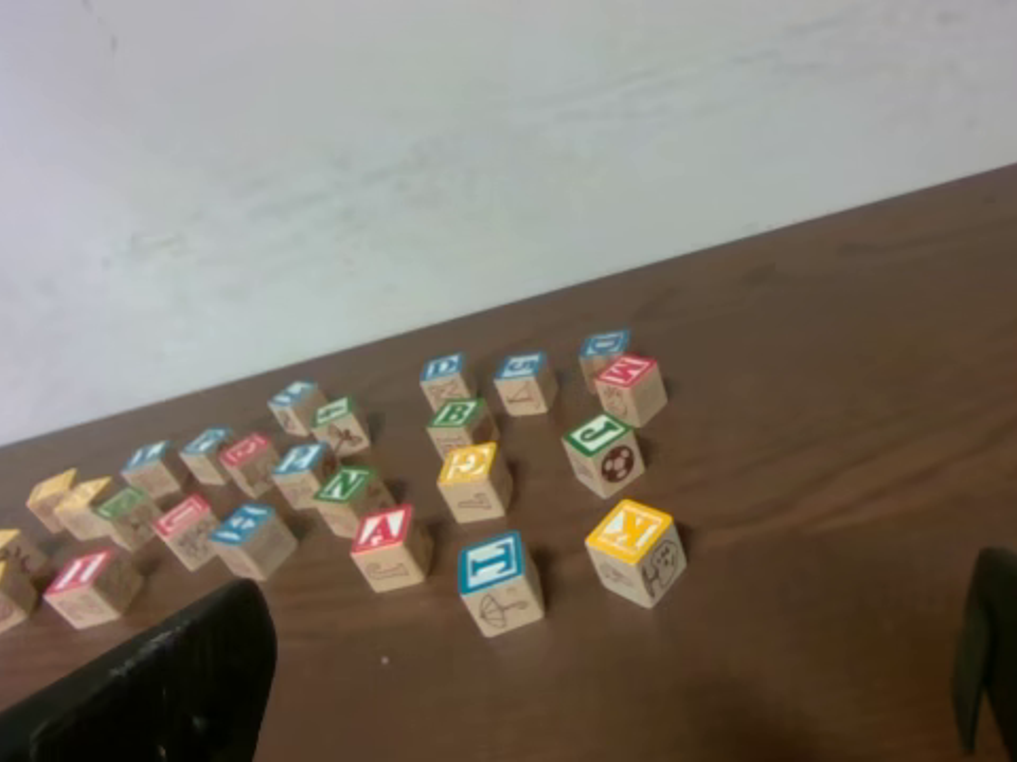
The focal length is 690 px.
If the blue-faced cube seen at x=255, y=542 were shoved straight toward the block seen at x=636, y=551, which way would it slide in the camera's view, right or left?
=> Right
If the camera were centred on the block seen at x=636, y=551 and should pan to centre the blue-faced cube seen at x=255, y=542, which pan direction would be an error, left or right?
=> Right
